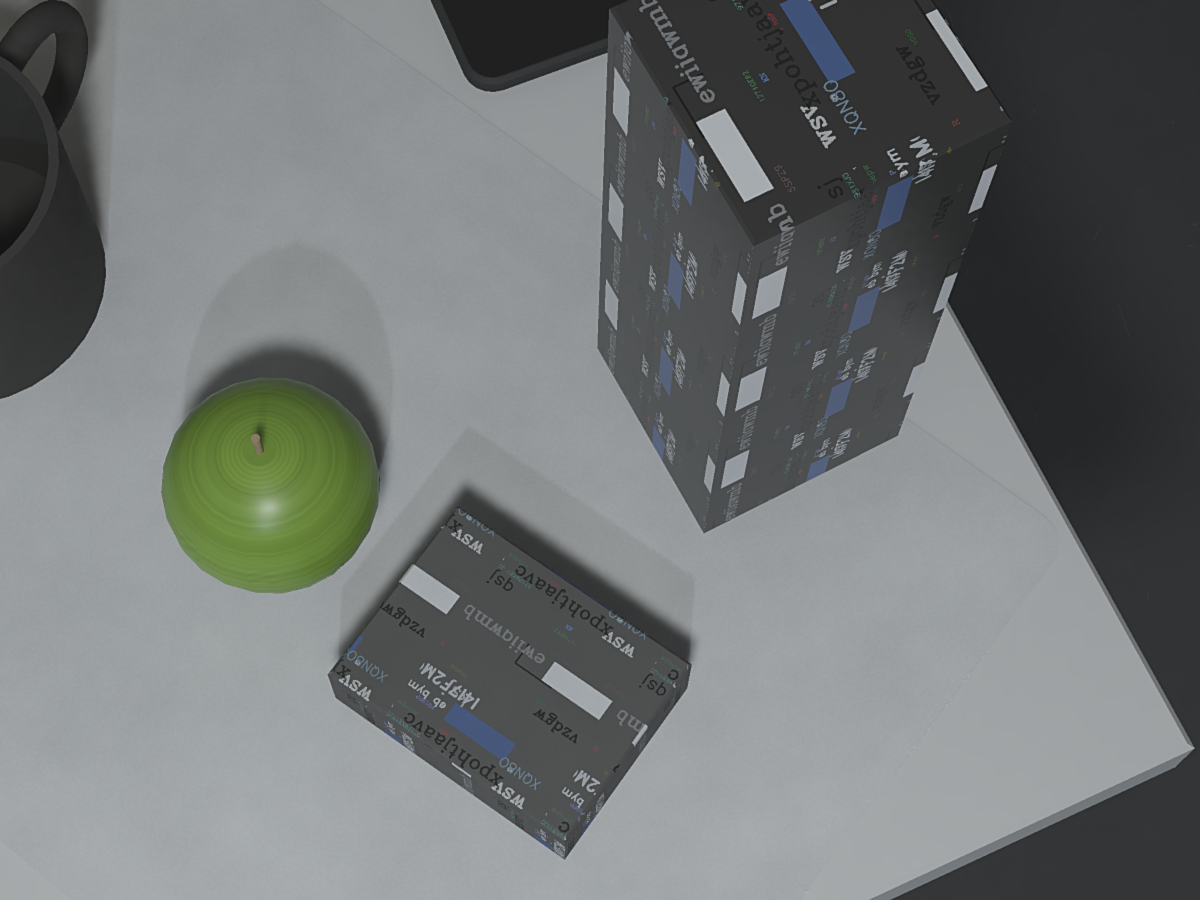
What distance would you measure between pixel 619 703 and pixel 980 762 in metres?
0.114

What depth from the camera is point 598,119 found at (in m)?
0.803

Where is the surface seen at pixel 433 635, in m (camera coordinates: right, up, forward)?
(-0.049, -0.054, 0.709)

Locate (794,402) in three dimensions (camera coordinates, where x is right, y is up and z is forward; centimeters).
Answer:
(5.5, 1.3, 67.8)

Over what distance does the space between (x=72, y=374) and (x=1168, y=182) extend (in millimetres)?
997

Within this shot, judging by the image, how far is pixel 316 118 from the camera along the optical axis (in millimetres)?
801

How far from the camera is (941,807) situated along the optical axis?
2.373 ft

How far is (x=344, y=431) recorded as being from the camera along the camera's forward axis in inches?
27.91

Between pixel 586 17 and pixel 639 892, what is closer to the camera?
pixel 639 892

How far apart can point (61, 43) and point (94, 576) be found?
0.554 feet

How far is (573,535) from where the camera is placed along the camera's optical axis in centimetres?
75.1

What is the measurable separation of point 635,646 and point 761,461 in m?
0.066

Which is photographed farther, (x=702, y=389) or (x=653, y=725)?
(x=653, y=725)

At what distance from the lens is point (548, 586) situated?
0.715 metres

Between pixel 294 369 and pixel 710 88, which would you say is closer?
pixel 710 88

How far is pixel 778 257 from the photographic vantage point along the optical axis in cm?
57.1

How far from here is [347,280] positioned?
30.72 inches
